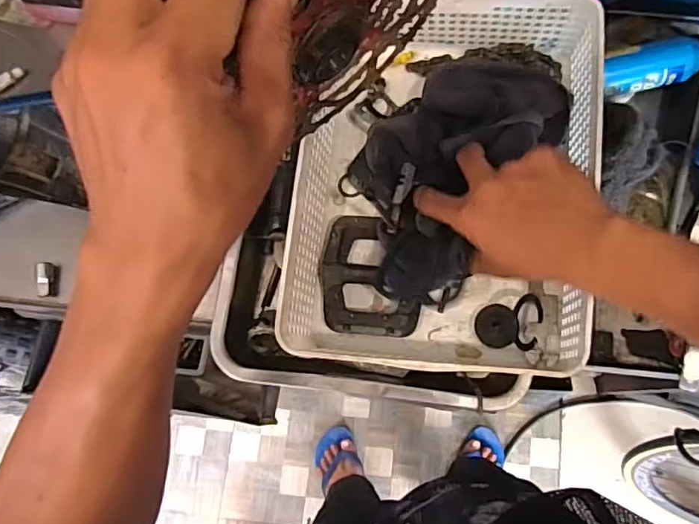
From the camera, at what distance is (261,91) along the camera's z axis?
225mm

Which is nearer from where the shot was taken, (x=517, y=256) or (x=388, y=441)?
(x=517, y=256)

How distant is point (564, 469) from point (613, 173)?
3.186 ft

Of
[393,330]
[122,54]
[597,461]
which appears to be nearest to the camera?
[122,54]

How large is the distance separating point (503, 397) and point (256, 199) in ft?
1.130

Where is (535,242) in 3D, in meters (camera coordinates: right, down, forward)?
(0.131, -0.014, 0.393)

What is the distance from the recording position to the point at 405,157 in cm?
52.4

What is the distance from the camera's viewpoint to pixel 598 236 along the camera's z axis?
36.8 cm

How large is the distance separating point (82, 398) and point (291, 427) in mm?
1179

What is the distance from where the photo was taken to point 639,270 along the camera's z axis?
1.162 feet

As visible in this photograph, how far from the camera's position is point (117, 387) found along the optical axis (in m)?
0.257

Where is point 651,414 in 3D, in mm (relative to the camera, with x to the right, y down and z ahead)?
(721, 364, 1329)

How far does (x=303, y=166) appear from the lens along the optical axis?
19.47 inches

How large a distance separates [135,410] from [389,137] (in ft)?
1.121

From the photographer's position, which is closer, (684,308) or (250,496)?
(684,308)

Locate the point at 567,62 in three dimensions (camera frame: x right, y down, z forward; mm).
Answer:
(212, -195, 545)

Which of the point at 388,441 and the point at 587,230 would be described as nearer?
the point at 587,230

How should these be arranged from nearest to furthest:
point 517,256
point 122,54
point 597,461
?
1. point 122,54
2. point 517,256
3. point 597,461

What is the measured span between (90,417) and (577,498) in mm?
420

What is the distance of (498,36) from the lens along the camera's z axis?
54.0 centimetres

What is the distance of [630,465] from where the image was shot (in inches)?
43.51

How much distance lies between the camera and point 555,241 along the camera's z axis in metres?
0.386

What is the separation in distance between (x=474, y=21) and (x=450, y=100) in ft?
0.269
